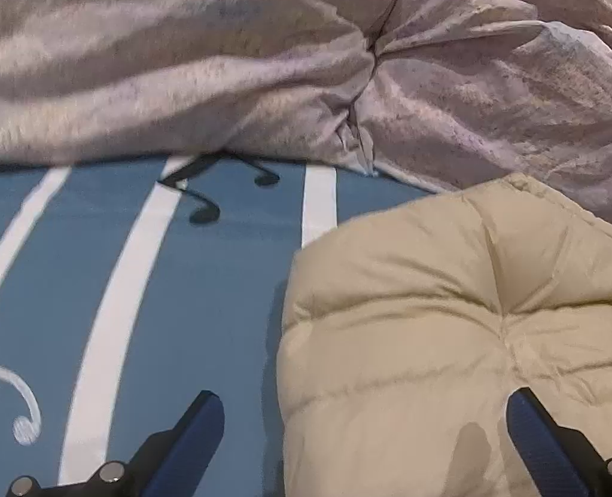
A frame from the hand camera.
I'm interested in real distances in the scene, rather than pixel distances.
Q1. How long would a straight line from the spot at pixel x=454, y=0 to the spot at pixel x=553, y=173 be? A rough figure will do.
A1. 20 centimeters.

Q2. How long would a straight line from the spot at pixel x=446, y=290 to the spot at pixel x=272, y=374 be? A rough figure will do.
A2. 11 centimeters.

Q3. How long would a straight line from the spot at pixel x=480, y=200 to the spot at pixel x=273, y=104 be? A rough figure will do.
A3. 20 centimeters.

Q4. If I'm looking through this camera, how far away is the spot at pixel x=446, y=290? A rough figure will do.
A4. 15 centimeters.

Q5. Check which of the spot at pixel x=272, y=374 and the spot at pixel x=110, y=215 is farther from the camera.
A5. The spot at pixel x=110, y=215.

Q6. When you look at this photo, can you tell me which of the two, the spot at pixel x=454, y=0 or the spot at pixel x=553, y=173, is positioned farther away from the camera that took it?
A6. The spot at pixel x=553, y=173.

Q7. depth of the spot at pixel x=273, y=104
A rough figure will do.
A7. 30 centimeters.

